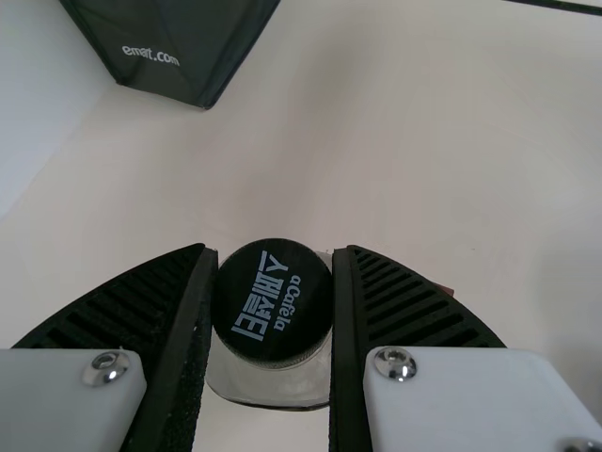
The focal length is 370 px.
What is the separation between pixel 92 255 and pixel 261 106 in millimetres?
230

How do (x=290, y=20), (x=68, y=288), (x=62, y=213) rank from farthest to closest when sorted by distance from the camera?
(x=290, y=20) → (x=62, y=213) → (x=68, y=288)

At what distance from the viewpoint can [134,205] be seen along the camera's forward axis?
36.6cm

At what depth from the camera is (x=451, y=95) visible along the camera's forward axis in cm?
39.5

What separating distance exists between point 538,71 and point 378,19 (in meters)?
0.19

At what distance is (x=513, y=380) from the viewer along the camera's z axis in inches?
2.50

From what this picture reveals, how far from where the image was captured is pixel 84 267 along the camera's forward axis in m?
0.34

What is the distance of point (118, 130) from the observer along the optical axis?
1.335 ft

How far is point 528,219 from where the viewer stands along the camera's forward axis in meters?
0.33

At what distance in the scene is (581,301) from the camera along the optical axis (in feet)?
0.98

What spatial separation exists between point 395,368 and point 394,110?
1.202 ft

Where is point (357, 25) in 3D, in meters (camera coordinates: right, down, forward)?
(0.070, -0.239, 0.449)

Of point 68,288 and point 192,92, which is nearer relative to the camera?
point 68,288

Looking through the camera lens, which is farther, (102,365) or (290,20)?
(290,20)

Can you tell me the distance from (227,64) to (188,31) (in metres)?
0.07

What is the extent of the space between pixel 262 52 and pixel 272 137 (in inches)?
5.00

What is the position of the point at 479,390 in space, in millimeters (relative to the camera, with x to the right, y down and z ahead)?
(30, 29, 62)

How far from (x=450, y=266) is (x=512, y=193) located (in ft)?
0.32

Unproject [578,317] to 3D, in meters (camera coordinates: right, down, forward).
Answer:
(0.226, 0.079, 0.295)

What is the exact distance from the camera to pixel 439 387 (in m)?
0.06

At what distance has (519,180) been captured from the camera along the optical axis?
34.9 cm

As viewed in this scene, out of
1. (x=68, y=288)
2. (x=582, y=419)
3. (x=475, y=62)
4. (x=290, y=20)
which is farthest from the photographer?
(x=290, y=20)
